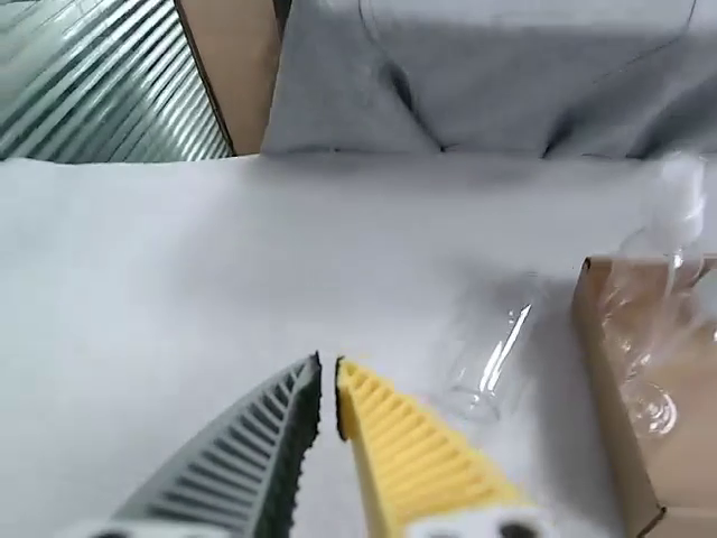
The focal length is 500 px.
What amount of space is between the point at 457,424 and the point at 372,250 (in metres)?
0.16

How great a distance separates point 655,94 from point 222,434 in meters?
0.34

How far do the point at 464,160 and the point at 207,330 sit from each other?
0.917 feet

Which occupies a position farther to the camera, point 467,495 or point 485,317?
point 485,317

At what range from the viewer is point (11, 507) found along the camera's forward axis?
0.30 m

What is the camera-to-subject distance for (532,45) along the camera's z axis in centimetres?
29.3

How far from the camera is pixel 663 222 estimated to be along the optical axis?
0.825 ft

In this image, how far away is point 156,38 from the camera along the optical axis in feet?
2.81

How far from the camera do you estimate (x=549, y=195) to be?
43.8cm

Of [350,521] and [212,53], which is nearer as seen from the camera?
[350,521]

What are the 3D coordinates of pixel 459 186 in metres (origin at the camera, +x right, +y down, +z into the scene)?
(0.090, -0.075, 0.457)

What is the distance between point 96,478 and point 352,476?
0.15 metres

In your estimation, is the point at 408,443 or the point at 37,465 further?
the point at 37,465

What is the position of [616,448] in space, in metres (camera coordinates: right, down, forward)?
(0.136, 0.095, 0.269)

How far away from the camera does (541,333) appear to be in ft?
1.14

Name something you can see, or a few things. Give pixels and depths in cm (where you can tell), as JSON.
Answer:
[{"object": "clear bottle", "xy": [490, 361]}, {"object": "cardboard box", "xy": [610, 371], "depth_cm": 27.6}, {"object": "bench", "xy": [168, 258], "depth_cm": 42.6}]

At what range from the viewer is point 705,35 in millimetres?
261

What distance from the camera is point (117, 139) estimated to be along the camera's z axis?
79.0 cm
